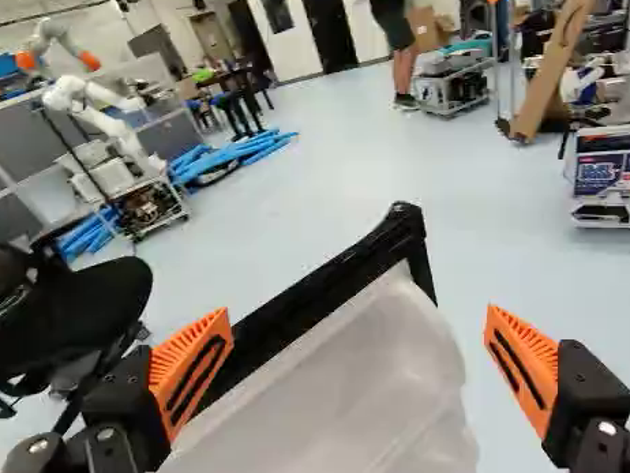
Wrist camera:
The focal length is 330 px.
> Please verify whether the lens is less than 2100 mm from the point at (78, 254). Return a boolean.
false
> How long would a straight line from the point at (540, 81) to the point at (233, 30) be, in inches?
approximately 305.9 in
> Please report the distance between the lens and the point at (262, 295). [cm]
approximately 163.8 cm
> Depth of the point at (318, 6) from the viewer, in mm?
approximately 6415 mm
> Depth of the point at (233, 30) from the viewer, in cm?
approximately 777.0 cm
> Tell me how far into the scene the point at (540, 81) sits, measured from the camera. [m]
approximately 1.735 m
